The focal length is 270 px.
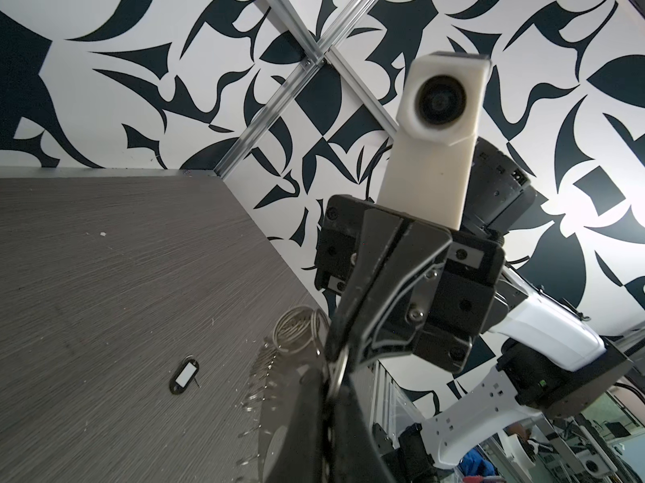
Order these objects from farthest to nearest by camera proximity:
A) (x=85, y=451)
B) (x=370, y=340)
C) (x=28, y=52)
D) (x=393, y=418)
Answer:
(x=393, y=418) > (x=28, y=52) > (x=85, y=451) > (x=370, y=340)

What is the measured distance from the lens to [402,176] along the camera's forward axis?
15.4 cm

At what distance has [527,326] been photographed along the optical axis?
0.993 feet

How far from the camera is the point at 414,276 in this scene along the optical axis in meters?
0.112

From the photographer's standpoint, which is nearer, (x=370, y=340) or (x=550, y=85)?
(x=370, y=340)

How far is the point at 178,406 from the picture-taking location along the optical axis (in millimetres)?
363

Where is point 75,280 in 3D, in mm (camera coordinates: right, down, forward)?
(-318, 46, 354)

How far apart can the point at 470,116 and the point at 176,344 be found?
44.9 cm

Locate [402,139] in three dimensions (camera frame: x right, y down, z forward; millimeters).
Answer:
(44, -52, 145)

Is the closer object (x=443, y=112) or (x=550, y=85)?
(x=443, y=112)

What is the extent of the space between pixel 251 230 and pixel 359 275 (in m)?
0.681

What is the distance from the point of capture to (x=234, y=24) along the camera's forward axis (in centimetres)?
47.4

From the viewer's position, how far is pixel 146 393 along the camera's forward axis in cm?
34.4

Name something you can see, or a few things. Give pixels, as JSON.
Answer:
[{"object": "white label window", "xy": [185, 373]}]

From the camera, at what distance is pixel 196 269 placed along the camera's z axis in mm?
523

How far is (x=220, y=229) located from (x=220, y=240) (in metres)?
0.037

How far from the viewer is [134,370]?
0.347 m

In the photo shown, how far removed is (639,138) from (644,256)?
0.838 ft
